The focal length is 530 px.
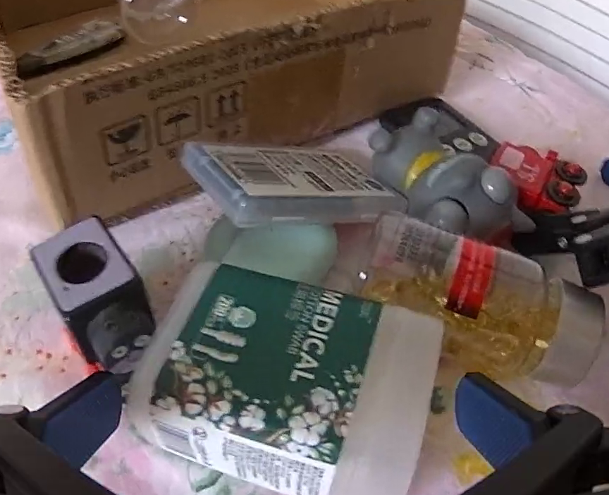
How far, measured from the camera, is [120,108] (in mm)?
193

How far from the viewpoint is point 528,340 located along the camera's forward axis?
0.556 ft

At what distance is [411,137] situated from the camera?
233 mm

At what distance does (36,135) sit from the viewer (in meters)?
0.18

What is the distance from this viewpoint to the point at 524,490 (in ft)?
0.22

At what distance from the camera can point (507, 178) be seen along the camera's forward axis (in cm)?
20.9

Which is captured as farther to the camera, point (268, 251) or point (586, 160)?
point (586, 160)

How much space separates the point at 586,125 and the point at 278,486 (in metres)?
0.33

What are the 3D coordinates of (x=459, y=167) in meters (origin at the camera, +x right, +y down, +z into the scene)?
(0.063, -0.032, 0.204)

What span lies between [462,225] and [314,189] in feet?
0.20

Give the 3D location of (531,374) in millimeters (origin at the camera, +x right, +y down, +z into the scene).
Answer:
(84, 46, 176)

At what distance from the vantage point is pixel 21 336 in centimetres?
18.6

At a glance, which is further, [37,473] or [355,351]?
[355,351]

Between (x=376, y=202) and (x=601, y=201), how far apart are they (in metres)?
0.17

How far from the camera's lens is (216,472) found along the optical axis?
6.36 inches

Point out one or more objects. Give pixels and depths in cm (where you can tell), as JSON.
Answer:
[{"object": "grey toy animal", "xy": [450, 182], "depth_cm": 20.4}, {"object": "dark cube", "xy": [90, 288], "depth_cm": 14.9}, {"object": "open cardboard box", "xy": [223, 74], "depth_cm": 21.5}, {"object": "clear plastic case", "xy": [289, 182]}, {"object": "white medical cotton-swab bottle", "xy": [289, 365], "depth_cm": 14.6}, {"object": "capsule bottle", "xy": [478, 300], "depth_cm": 17.0}]

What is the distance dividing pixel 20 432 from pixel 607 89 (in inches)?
23.18

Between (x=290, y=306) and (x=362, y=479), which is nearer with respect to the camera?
(x=362, y=479)
